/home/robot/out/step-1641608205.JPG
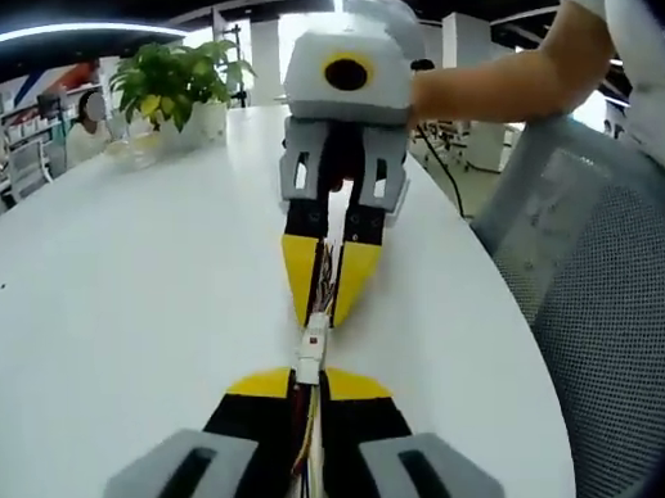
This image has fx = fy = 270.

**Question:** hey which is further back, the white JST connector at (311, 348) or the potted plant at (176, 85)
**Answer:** the potted plant

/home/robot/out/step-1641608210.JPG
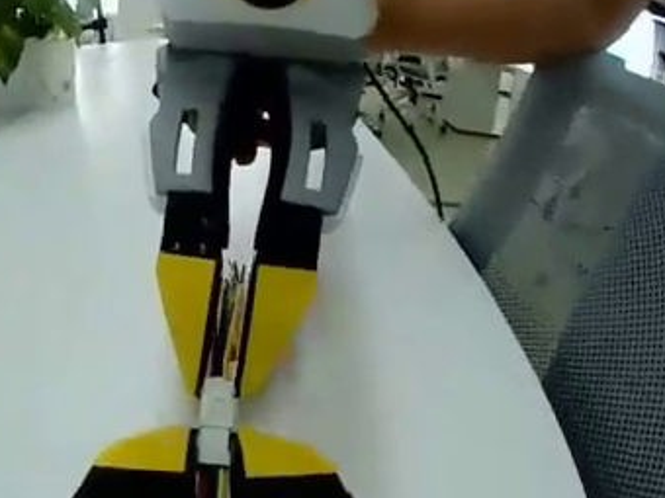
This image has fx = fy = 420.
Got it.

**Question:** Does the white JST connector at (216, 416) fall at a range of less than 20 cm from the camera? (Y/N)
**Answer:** Y

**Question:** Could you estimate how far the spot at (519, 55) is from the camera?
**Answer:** 26.1 cm

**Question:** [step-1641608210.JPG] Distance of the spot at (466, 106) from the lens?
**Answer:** 368.1 cm

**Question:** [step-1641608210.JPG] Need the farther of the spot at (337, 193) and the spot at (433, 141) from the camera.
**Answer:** the spot at (433, 141)

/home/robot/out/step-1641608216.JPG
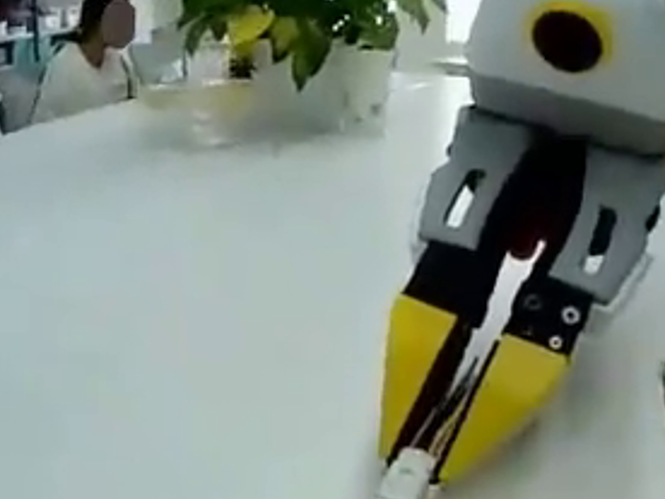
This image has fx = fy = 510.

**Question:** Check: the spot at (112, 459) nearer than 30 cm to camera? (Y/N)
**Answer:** Y

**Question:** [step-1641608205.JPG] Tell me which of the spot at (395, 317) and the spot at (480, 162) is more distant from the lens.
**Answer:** the spot at (480, 162)

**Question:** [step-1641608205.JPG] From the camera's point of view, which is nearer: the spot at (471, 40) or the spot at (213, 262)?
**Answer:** the spot at (213, 262)

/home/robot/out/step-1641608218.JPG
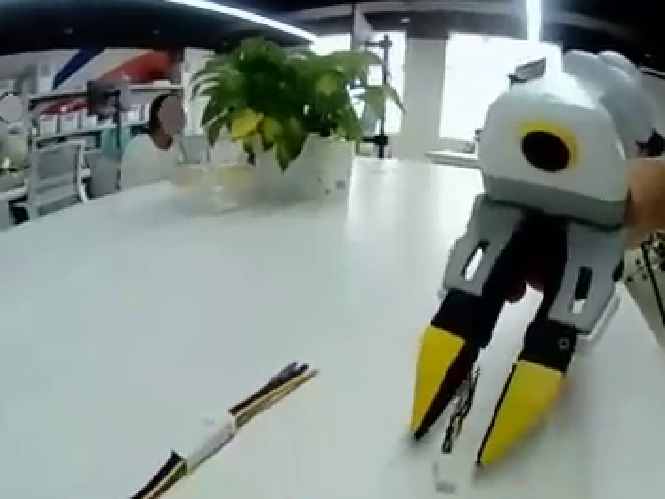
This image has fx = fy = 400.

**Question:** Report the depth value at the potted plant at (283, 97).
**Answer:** 64.2 cm

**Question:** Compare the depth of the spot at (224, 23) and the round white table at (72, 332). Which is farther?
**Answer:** the spot at (224, 23)

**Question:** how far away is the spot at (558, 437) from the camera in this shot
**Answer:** 15.9 cm

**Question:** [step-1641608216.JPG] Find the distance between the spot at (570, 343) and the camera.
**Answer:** 13.4 cm

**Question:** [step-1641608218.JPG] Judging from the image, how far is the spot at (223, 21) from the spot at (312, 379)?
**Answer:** 642.2 cm

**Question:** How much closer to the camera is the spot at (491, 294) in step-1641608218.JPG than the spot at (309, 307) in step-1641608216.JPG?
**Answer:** 7.8 cm

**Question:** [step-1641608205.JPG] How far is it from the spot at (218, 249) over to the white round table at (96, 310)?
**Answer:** 13.6 cm

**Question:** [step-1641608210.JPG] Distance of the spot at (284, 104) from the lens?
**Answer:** 15.7 cm

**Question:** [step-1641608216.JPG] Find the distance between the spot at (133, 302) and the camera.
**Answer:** 26.2 cm

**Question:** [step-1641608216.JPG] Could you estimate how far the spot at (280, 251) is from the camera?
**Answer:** 32.1 cm

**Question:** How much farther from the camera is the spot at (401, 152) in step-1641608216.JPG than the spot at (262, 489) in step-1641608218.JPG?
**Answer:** 42.6 cm

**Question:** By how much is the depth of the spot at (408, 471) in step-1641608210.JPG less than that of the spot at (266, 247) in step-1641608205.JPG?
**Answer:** 10.1 cm

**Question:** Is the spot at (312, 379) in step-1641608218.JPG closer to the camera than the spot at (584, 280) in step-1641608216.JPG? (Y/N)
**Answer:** N

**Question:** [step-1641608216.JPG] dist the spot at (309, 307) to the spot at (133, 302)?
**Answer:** 9.7 cm

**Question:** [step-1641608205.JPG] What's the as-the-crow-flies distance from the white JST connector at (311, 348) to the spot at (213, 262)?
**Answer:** 14.1 cm

